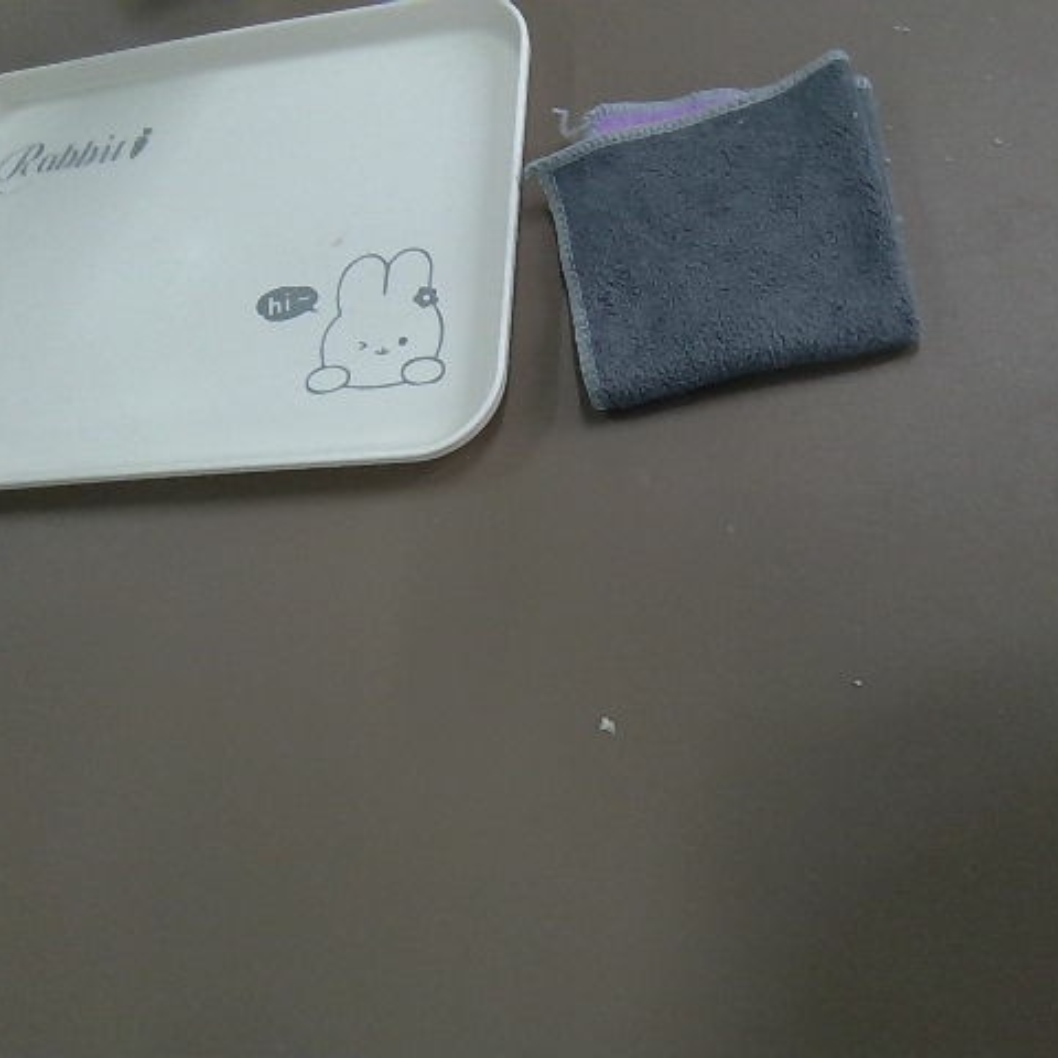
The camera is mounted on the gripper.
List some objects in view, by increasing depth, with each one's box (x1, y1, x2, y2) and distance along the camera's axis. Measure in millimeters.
- gray cloth: [527, 53, 919, 410]; 379 mm
- purple cloth: [582, 88, 747, 139]; 409 mm

